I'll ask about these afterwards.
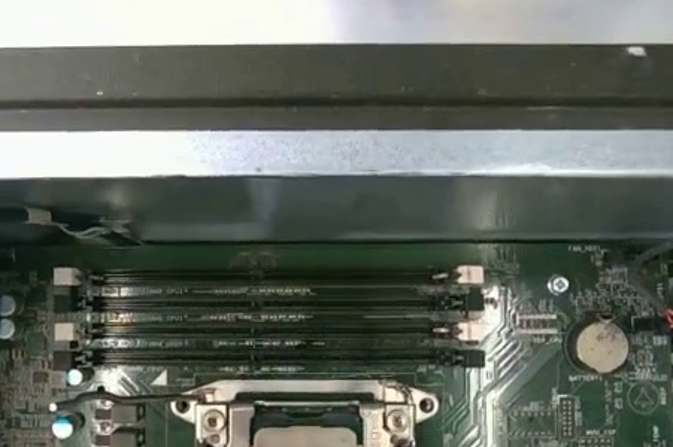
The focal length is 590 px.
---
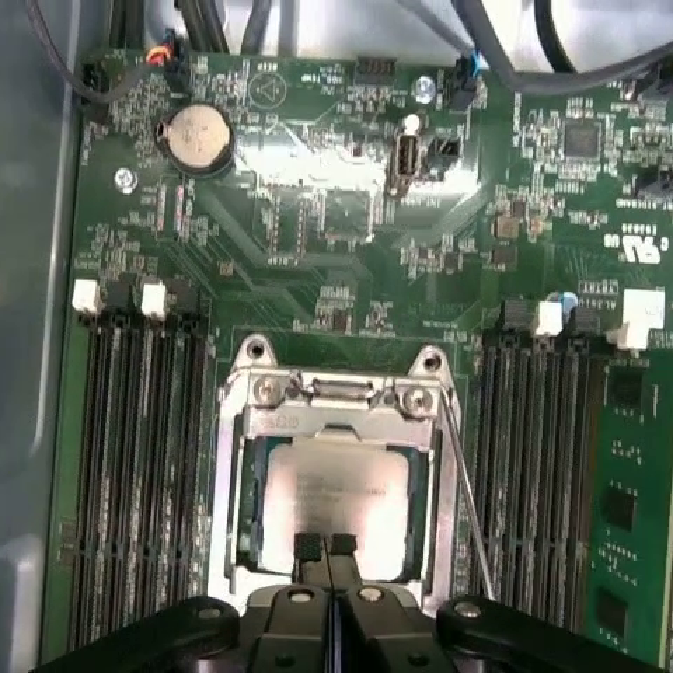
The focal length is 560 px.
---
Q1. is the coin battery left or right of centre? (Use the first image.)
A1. right

